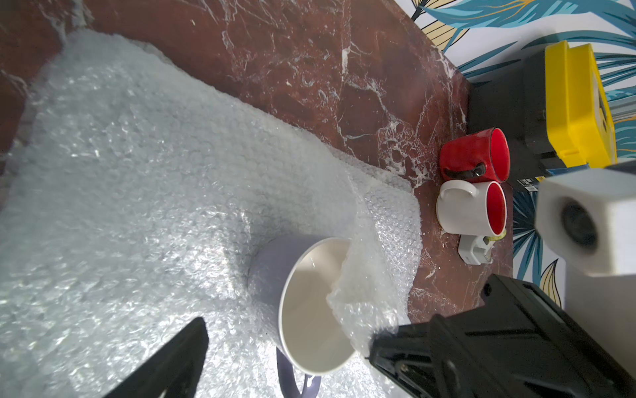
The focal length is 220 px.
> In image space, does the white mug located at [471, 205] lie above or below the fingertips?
above
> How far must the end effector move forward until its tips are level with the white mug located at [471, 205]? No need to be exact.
25 cm
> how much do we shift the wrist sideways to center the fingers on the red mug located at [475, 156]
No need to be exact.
right 26 cm
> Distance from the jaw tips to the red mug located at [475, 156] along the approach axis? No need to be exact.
29 cm
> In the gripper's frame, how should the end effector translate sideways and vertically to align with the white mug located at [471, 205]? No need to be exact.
right 25 cm and down 8 cm
